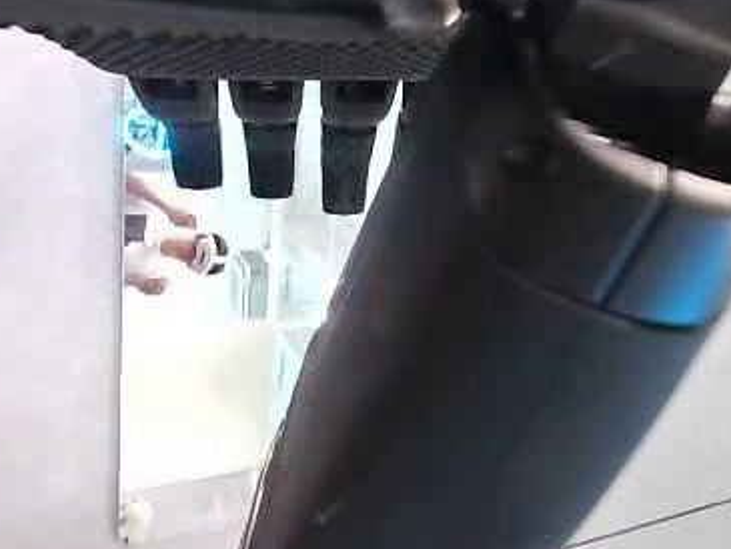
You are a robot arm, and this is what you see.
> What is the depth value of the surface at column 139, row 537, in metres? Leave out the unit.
0.744
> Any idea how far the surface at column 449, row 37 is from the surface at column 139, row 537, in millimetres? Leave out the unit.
817
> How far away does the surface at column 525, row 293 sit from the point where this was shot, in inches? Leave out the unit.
2.5
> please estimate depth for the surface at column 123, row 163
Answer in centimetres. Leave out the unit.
59.2
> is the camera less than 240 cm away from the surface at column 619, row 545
yes
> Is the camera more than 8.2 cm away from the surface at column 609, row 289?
no
